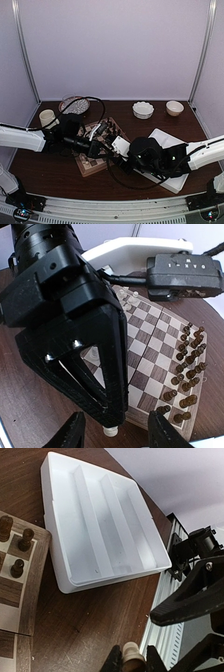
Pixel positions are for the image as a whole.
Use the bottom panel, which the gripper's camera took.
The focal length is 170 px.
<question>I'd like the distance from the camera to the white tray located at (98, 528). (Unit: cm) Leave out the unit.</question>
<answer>28.4</answer>
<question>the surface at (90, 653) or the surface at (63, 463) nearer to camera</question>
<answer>surface at (90, 653)</answer>
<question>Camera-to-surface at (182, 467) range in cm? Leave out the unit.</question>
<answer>50.1</answer>
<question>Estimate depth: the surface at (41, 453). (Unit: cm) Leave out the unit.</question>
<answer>31.1</answer>
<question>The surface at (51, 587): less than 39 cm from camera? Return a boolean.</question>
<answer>True</answer>
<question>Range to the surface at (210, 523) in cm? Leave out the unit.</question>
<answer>59.1</answer>
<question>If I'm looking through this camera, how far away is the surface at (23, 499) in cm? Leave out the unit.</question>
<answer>24.4</answer>
